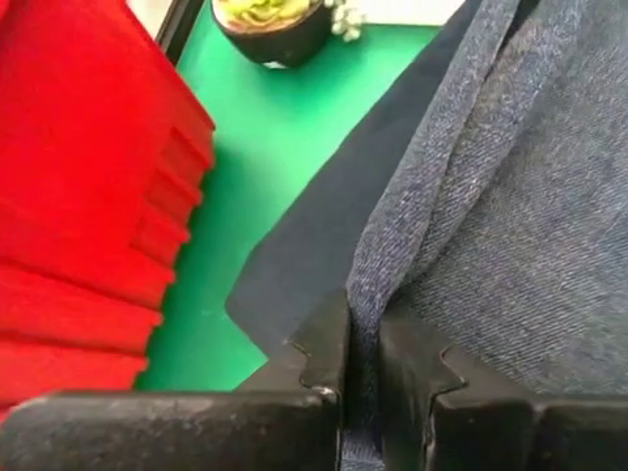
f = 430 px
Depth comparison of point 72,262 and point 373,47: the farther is point 373,47.
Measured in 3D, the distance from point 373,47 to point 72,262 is 286 millimeters.
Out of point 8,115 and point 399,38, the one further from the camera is point 399,38.
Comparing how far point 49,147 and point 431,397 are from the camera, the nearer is point 431,397.
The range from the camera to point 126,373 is 273 millimeters.
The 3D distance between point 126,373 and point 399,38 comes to 331 millimeters.
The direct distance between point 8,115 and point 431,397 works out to 186 millimeters.
